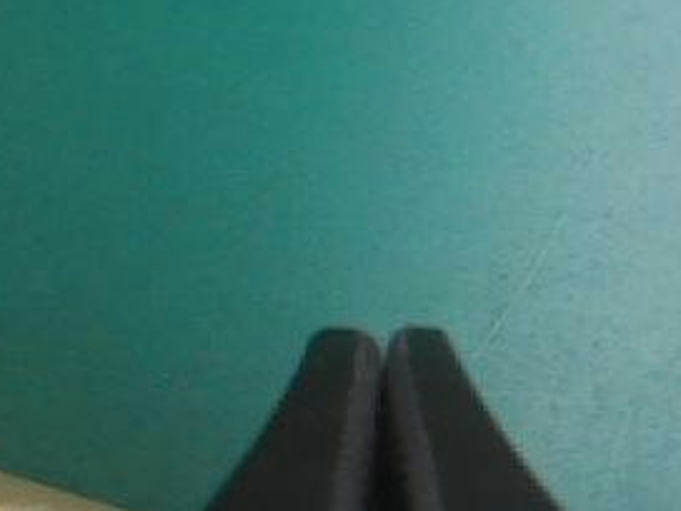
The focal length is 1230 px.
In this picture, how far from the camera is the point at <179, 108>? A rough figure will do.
0.39 metres
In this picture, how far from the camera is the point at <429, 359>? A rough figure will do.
0.11 metres
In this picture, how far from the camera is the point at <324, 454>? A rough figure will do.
0.10 metres
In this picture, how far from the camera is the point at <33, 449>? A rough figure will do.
0.38 metres
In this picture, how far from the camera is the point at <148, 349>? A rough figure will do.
0.37 metres
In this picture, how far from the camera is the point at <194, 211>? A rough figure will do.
0.38 metres
